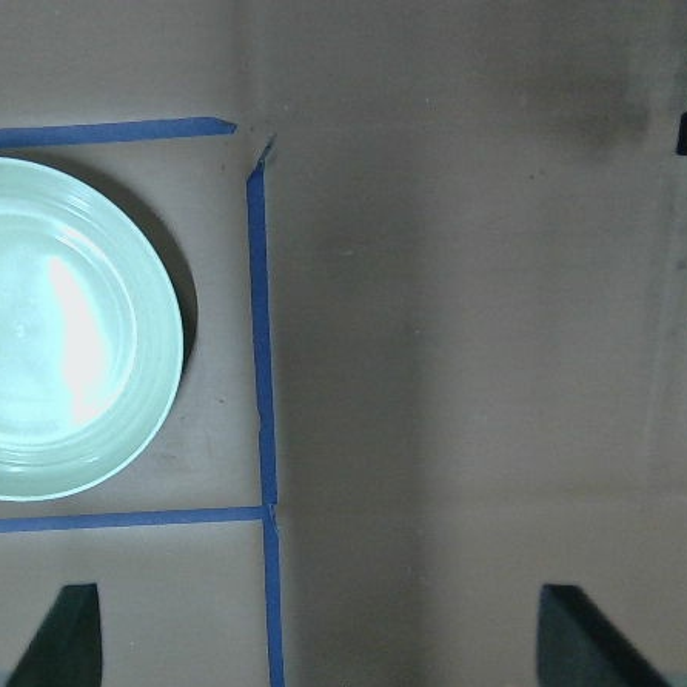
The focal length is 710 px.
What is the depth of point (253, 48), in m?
0.377
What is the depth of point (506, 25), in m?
0.375
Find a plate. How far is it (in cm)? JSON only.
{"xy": [5, 322], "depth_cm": 41.6}
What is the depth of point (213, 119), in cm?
38.7
